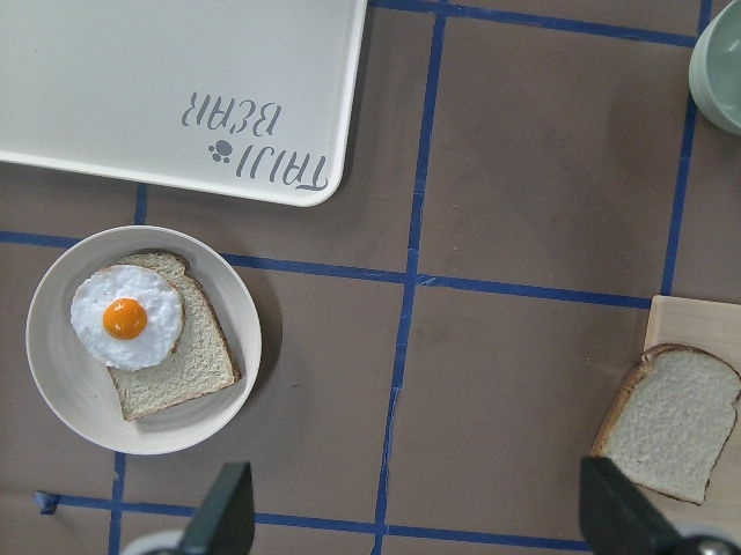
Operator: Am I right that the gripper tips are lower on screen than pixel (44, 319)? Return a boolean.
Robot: True.
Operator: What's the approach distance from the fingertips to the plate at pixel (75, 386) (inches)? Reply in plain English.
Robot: The along-axis distance from the fingertips to the plate at pixel (75, 386) works out to 12.2 inches.
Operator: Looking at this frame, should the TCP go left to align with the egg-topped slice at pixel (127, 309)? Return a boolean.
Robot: true
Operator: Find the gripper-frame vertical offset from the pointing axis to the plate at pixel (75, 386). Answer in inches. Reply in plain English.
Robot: The gripper's vertical error to the plate at pixel (75, 386), expressed in its own frame, is 2.7 inches down.
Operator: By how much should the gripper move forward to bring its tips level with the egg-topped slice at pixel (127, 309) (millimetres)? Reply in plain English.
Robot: The forward offset of the egg-topped slice at pixel (127, 309) from the gripper's fingertips along the approach axis is 292 millimetres.
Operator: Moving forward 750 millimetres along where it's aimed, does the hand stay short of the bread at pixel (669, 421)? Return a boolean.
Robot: false
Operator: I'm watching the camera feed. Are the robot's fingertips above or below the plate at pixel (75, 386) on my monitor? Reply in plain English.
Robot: In the picture, the robot's fingertips are below the plate at pixel (75, 386).
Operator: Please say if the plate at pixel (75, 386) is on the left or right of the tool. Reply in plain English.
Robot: Relative to the end effector, the plate at pixel (75, 386) falls on the left.
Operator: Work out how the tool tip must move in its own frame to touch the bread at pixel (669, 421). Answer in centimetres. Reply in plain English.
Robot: The fingertips will meet the bread at pixel (669, 421) after a gripper-frame move of 25.4 centimetres to the right, 10.1 centimetres down and 31.3 centimetres forward.
